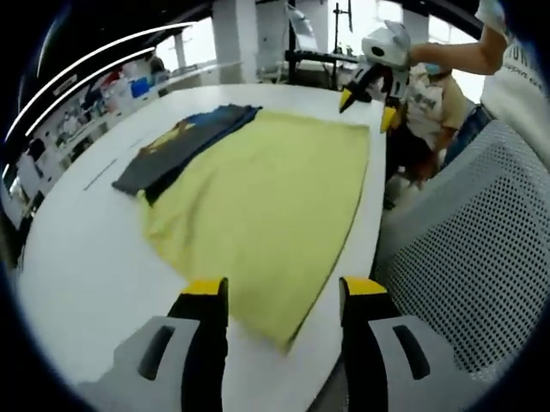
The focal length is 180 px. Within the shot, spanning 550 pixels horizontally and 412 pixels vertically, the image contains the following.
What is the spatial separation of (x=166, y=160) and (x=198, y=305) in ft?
0.935

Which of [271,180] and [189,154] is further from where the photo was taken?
[189,154]

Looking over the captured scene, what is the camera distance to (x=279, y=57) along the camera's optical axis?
10.995ft

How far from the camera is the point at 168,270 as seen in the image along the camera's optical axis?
144 millimetres

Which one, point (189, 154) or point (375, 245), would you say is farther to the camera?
point (189, 154)

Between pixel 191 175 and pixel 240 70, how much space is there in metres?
3.825

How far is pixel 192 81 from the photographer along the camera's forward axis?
7.087 feet

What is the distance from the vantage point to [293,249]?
15.9cm

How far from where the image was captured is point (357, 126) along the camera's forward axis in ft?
1.083

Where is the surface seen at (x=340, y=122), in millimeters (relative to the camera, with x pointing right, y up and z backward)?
(122, 169, -343)

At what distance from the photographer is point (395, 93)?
0.228 metres

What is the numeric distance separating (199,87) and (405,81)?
0.938 meters

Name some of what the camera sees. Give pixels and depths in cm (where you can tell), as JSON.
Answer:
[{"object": "folded dark garment", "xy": [176, 146], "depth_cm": 29.8}, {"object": "white bench", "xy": [77, 275]}, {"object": "yellow garment", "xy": [266, 206], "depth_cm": 19.5}]

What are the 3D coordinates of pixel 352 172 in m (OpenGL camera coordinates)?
(0.094, 0.041, -0.230)

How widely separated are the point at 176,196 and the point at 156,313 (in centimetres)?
14.6

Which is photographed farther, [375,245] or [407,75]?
[407,75]

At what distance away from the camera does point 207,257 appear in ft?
0.507

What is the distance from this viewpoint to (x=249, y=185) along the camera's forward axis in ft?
0.714
